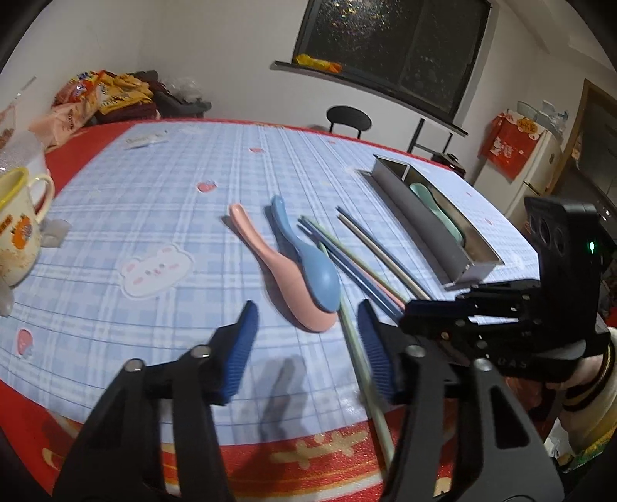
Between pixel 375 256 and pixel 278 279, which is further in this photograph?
pixel 375 256

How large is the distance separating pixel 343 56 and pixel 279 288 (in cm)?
150.3

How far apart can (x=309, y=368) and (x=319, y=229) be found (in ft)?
0.47

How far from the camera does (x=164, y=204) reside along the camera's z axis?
0.23 meters

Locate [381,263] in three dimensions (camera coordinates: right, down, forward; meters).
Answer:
(0.077, 0.017, 0.241)

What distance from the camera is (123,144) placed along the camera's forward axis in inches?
12.62

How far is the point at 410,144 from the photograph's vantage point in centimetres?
148.3

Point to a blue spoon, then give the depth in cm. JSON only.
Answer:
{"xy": [308, 251], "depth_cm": 20.0}

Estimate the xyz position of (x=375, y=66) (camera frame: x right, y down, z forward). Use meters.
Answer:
(0.431, -1.162, 1.151)

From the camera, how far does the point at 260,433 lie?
10.2cm

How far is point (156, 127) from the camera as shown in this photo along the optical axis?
40.7 cm

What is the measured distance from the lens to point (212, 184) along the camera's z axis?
0.28 metres

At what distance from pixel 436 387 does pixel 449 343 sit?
93mm

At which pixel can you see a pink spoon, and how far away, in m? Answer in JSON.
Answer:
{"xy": [270, 266], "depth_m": 0.192}

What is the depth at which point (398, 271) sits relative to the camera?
0.23m

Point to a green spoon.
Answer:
(422,192)

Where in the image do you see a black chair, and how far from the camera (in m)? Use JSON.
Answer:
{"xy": [346, 119], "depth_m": 1.108}

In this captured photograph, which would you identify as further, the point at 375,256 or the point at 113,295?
the point at 375,256

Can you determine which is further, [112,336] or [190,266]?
[190,266]

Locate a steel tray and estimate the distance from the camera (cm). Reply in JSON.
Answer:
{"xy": [424, 228], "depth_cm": 29.9}

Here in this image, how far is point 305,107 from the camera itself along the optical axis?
1175 mm

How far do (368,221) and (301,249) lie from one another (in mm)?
130
